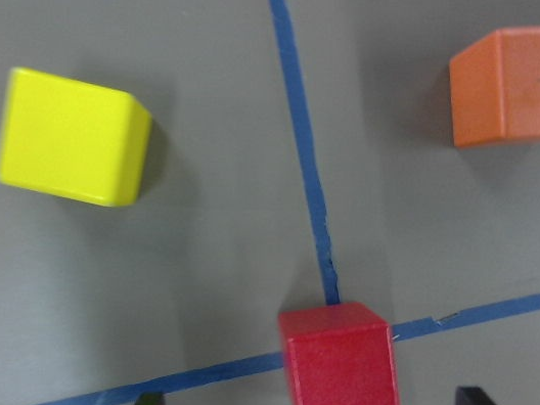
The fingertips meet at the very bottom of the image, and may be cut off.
> If the gripper were to line up with the red block at (340, 368), would it shift left or right?
right
> What is the forward (approach-axis) distance from the jaw tips to the red block at (340, 368), in inches?
3
